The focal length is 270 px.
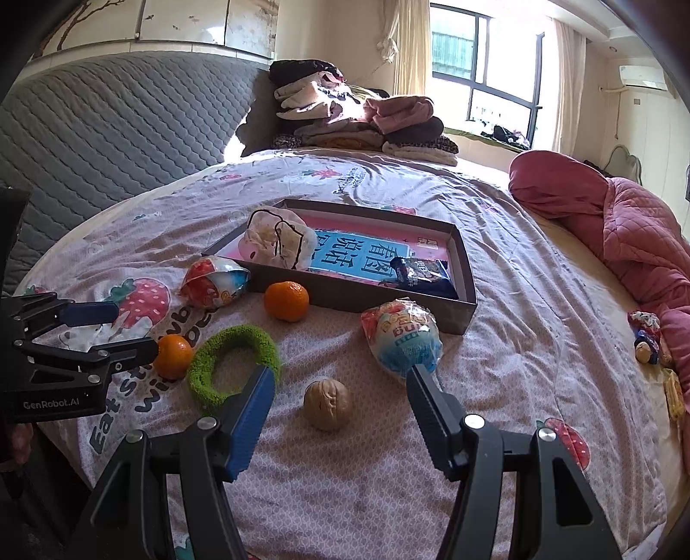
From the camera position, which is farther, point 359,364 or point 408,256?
point 408,256

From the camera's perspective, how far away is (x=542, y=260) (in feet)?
1.264

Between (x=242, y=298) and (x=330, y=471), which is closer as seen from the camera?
(x=330, y=471)

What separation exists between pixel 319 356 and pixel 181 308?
6.21 inches

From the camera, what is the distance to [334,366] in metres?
0.202

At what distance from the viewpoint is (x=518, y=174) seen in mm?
697

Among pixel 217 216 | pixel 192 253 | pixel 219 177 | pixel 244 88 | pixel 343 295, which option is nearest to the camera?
pixel 343 295

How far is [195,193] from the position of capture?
0.545 meters

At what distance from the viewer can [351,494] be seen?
0.129m

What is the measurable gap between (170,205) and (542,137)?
3.663m

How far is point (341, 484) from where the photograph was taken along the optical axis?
13.4 centimetres

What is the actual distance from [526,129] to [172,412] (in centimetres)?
400.2

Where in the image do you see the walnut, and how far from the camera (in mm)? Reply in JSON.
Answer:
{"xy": [327, 404], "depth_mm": 155}

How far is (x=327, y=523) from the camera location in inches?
4.42

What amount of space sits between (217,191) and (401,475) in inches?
25.97

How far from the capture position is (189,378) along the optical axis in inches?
6.46

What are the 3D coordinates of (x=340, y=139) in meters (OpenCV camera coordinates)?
(-0.008, -0.842, 1.188)

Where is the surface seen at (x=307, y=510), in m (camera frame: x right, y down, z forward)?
(-0.021, 0.122, 0.118)
